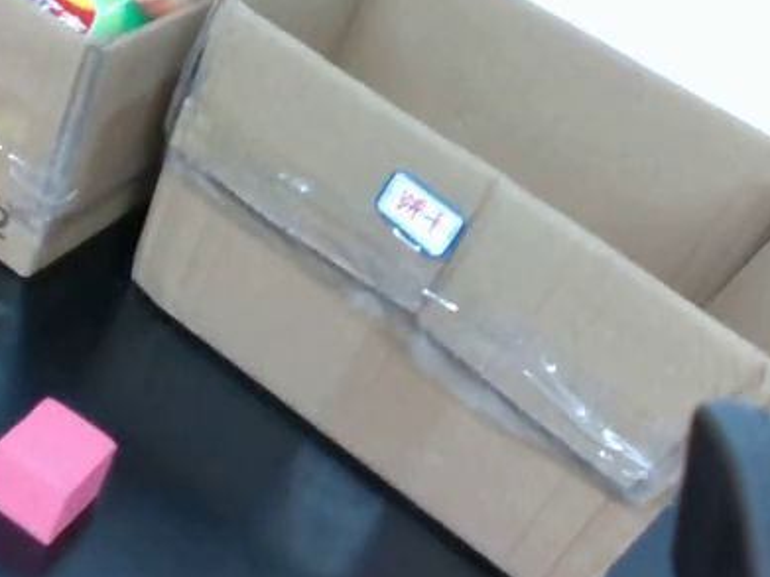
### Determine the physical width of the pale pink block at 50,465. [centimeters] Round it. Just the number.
4

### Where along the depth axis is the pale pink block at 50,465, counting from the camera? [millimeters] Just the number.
470

